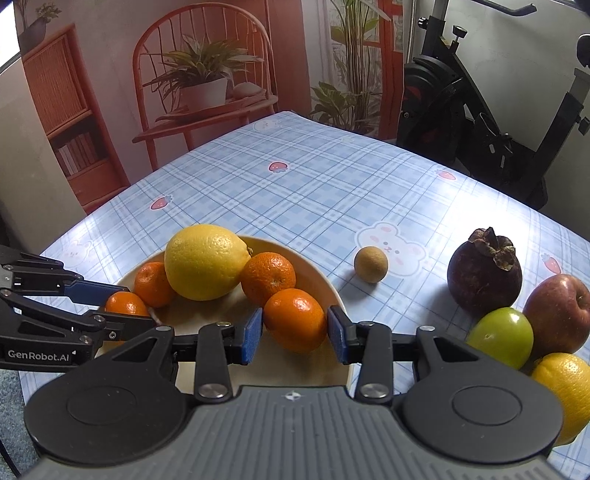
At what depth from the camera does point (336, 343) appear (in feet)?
0.359

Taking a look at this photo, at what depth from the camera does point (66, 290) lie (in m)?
0.144

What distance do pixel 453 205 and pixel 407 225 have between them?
71mm

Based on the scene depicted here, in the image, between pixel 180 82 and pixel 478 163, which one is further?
pixel 478 163

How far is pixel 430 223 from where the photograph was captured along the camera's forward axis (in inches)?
9.62

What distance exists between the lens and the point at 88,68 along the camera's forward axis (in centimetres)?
48.4

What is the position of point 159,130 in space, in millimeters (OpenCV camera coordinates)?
(-382, -334, 701)

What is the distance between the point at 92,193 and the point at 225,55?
1.911 ft

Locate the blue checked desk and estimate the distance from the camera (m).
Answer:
(332, 185), 0.303 m

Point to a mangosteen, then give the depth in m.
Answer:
[484, 274], 0.144 m

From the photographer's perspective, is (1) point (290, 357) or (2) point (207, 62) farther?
(2) point (207, 62)

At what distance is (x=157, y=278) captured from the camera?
0.186 m

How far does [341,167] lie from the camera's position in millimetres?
329

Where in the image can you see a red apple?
(556, 314)

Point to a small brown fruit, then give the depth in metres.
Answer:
(370, 263), 0.193 metres

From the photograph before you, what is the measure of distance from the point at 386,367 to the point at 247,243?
0.529 ft

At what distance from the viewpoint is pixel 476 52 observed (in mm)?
764

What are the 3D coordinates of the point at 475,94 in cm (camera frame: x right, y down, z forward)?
(61.5, -49.8, 66.7)

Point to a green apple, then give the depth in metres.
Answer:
(501,337), 0.119 metres

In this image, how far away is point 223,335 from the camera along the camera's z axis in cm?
9.4

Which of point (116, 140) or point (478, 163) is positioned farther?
point (478, 163)

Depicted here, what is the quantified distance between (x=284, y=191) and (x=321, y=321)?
199 millimetres

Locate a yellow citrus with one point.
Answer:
[567, 391]
